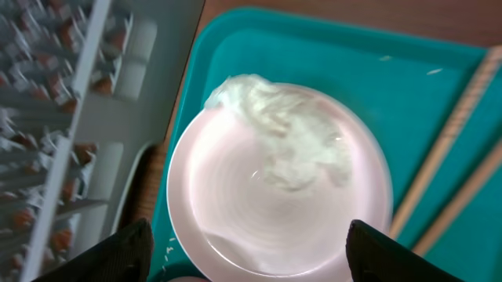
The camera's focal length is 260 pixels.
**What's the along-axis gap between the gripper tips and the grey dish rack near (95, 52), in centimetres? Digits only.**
9.2

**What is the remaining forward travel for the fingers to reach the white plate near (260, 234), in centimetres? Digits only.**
10.6

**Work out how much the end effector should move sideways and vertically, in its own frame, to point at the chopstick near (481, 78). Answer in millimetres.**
176 to the right / 34 up

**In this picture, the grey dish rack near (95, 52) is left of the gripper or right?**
left

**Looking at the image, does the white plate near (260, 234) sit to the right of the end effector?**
Yes.

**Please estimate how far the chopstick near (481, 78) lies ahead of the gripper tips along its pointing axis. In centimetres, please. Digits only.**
12.3

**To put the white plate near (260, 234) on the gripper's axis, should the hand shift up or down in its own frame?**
down

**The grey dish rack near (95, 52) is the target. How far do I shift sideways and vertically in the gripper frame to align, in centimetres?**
9.5 to the left / 5.6 up

